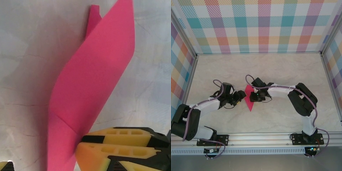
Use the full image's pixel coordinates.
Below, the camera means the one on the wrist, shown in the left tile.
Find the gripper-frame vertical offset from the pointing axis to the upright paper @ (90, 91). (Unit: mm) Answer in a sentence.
In the gripper frame, the vertical correction needed to align with the upright paper @ (90, 91) is 17 millimetres up.
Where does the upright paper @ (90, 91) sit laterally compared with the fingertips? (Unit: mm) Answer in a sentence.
The arm's lateral step to align the jaws with the upright paper @ (90, 91) is 25 millimetres right.
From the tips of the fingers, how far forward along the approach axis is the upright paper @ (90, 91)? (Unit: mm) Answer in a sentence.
The along-axis distance from the fingertips to the upright paper @ (90, 91) works out to 72 millimetres.
